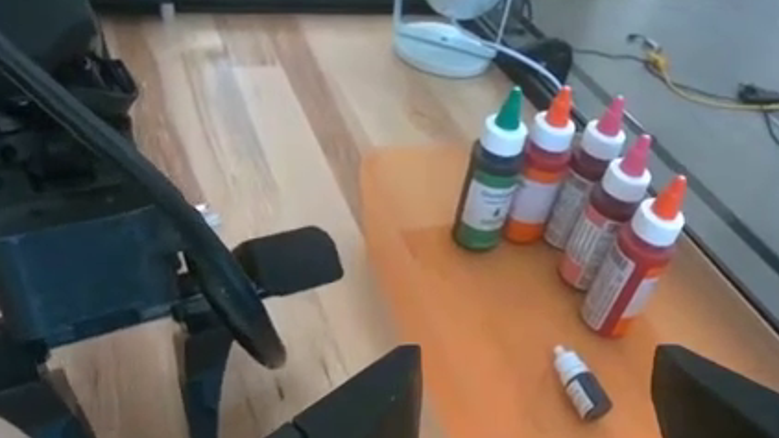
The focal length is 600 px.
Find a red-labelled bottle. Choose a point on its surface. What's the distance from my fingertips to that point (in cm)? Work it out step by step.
Where the fingertips would meet: pixel (539, 367), depth ~ 10.9 cm
Red-labelled bottle: pixel (634, 267), depth ~ 35.5 cm
Forward = object depth - fingertip depth = 35.5 - 10.9 = 24.6 cm
Right of the fingertips ~ 8.0 cm
Down from the fingertips ~ -1.7 cm
Distance = sqrt(forward**2 + right**2 + down**2) = sqrt(24.6**2 + 8.0**2 + (-1.7)**2) = 25.9 cm
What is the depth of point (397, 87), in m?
0.568
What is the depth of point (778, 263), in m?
1.953
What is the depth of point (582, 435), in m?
0.342
